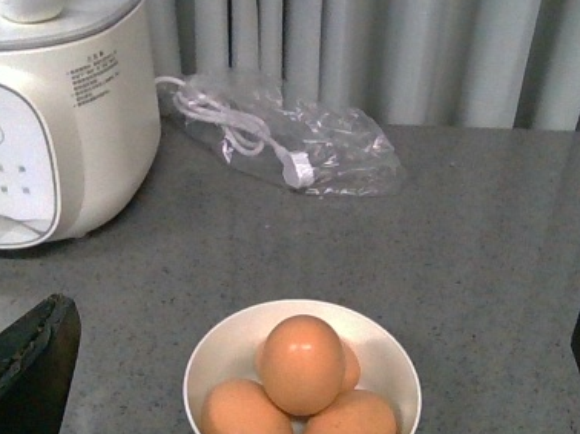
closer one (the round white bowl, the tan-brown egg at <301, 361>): The tan-brown egg.
